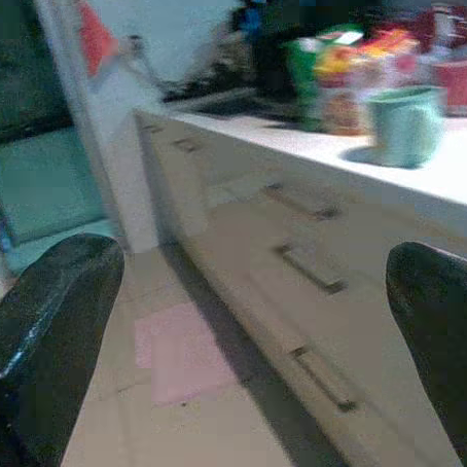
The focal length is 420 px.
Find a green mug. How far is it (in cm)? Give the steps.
Pixel: (405, 114)
Endpoints: (372, 127), (442, 127)
Size in pixels = 442 - 372 = 70 px
Physical size ≈ 7.6 cm
Depth = focal length × physical size / size in pixels = 420 × 7.6 / 70 = 45.6 cm
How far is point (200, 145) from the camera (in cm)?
105.2
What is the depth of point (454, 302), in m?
0.08
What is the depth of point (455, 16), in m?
0.65
